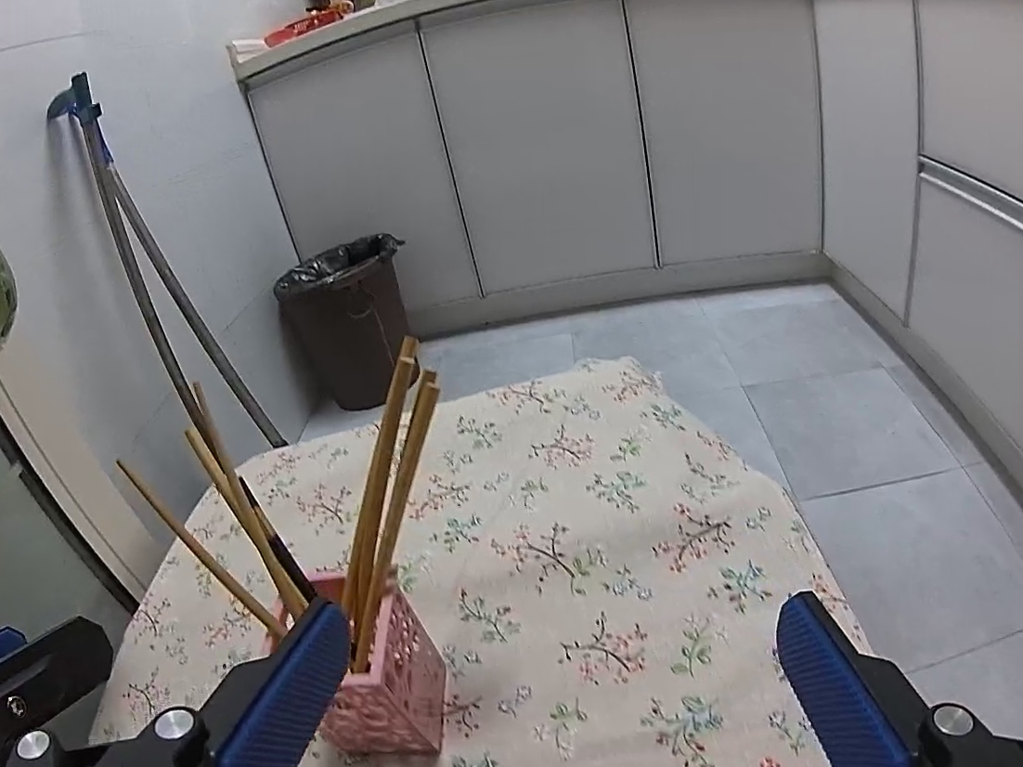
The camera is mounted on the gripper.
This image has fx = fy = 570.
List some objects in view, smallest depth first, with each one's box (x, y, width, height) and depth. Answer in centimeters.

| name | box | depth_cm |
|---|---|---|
| wooden chopstick | [354, 371, 86, 302] | 26.2 |
| pink plastic basket | [311, 571, 136, 183] | 27.2 |
| wooden chopstick | [342, 336, 76, 288] | 29.0 |
| wooden chopstick | [193, 382, 114, 237] | 29.4 |
| black trash can | [274, 234, 134, 176] | 99.5 |

